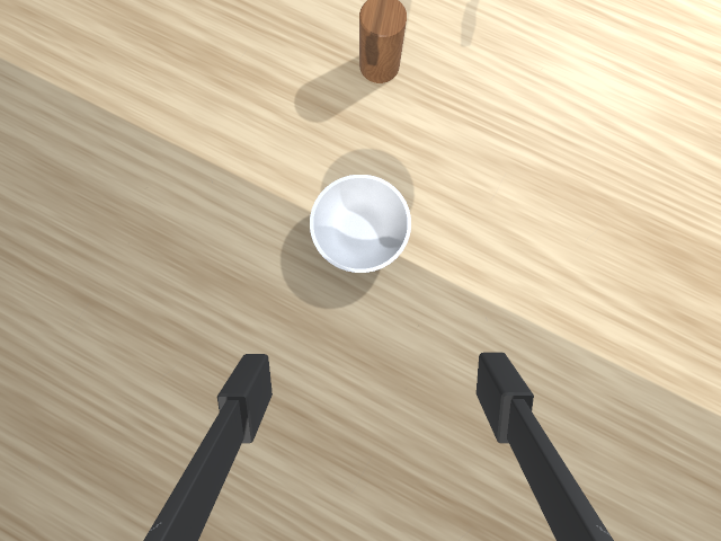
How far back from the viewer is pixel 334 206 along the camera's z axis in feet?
1.022

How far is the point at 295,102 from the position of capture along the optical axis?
33.8 centimetres

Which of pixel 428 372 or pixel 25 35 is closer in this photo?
pixel 428 372

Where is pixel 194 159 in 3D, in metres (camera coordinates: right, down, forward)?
(-0.147, -0.098, 0.329)

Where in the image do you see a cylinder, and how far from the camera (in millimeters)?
(381, 38), 288 millimeters

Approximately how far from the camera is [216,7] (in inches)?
13.89

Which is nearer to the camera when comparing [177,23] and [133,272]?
[133,272]

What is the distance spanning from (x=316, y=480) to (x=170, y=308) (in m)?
0.181

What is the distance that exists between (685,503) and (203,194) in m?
0.459

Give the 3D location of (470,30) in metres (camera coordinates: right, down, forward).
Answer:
(0.103, -0.225, 0.349)

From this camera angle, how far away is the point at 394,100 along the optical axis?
1.109 ft

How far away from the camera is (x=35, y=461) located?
0.290 metres

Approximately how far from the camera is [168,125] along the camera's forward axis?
0.334 metres

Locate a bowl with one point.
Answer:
[359, 223]

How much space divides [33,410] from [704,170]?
598 mm

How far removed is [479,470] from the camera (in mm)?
289

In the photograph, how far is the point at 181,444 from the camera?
0.292 m

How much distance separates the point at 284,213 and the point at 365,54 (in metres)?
0.149
